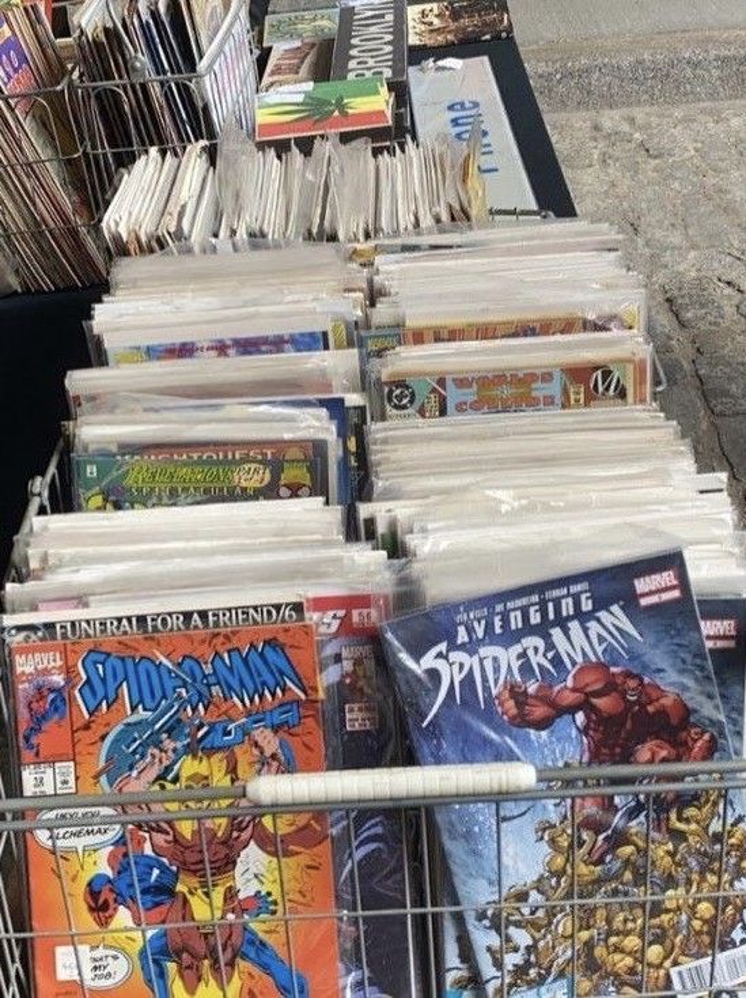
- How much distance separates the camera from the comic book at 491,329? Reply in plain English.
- The comic book at 491,329 has a depth from the camera of 117.0 cm.
